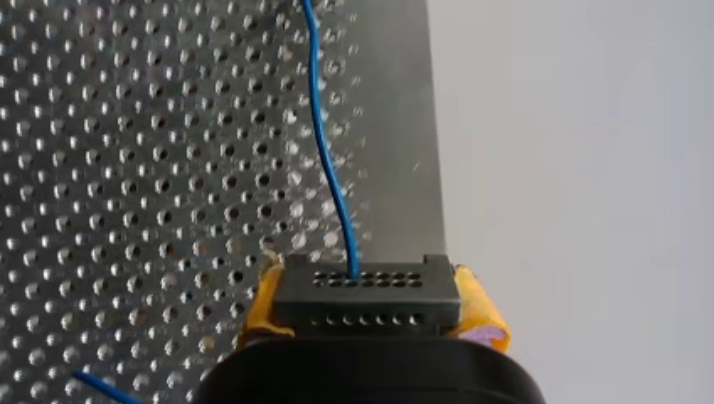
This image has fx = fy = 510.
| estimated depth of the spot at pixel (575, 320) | 331 mm |
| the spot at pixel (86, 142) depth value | 311 mm |
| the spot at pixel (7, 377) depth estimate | 304 mm |
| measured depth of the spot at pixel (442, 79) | 330 mm |
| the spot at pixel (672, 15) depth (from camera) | 343 mm |
